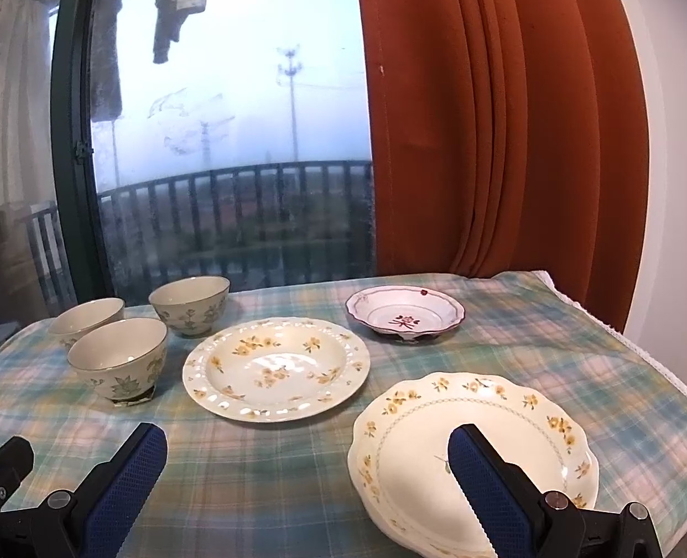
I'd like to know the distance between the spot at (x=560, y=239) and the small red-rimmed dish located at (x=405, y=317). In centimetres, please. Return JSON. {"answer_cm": 44.4}
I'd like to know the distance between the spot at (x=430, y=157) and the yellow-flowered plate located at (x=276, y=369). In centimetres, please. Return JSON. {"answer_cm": 47.0}
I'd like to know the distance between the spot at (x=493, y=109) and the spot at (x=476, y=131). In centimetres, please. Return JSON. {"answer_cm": 5.9}
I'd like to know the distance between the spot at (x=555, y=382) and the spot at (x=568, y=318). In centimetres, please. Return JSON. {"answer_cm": 22.8}
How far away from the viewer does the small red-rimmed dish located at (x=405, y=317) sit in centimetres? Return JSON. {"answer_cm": 50.8}
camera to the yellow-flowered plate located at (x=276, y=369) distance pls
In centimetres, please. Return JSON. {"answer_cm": 37.5}
